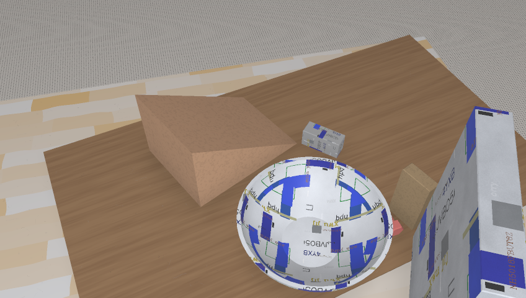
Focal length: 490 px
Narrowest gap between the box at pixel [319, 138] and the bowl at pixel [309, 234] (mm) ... 62
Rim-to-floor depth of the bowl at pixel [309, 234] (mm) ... 58
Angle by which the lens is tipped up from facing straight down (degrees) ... 40
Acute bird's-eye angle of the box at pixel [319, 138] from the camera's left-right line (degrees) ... 29
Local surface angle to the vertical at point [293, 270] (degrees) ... 52
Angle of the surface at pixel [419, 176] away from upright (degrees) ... 90
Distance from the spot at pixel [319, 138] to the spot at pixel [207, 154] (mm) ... 189
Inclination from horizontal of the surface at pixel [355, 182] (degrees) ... 63
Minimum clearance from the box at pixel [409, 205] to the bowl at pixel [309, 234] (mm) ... 28
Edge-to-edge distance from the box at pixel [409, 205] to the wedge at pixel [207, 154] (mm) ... 168
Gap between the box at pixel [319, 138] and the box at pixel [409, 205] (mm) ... 108
